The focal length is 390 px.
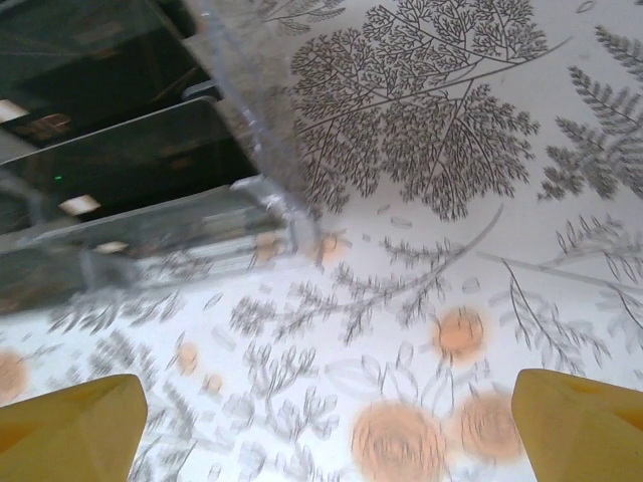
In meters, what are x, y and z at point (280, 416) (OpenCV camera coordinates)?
(-0.020, 0.081, 0.180)

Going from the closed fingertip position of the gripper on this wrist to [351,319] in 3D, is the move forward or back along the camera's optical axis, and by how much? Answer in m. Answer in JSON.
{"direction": "forward", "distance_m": 0.081}

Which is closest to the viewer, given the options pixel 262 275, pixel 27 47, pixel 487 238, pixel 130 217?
pixel 27 47

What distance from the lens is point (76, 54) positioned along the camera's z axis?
115 millimetres

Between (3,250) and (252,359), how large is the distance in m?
0.115

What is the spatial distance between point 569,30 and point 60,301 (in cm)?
26.1

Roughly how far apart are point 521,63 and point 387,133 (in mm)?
61

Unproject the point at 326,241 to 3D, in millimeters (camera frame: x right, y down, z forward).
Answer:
(1, 0, 178)

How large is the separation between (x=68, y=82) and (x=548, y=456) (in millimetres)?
166

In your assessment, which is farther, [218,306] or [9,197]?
[218,306]

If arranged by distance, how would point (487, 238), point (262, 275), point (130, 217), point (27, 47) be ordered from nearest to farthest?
point (27, 47), point (130, 217), point (487, 238), point (262, 275)

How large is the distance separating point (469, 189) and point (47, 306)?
213mm

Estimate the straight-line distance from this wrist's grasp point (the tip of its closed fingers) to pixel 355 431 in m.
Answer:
0.093

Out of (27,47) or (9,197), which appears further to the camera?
(9,197)

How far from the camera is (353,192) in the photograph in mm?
176

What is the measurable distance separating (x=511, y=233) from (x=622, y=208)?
41 millimetres

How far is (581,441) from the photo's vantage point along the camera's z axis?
0.233 ft

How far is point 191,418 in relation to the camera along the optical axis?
192mm

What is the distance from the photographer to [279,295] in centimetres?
18.3

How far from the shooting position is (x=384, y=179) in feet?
0.568

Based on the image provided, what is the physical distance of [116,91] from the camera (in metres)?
0.128

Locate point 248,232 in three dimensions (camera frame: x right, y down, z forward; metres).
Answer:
(-0.036, -0.004, 0.187)

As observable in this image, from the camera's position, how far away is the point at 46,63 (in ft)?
0.386

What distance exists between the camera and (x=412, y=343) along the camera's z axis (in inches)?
6.57

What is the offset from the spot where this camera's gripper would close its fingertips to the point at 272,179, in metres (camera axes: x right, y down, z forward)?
(-0.019, -0.057, 0.045)

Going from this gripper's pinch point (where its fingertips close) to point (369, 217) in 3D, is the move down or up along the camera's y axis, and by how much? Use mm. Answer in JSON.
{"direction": "up", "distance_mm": 46}

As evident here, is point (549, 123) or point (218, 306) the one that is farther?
point (218, 306)
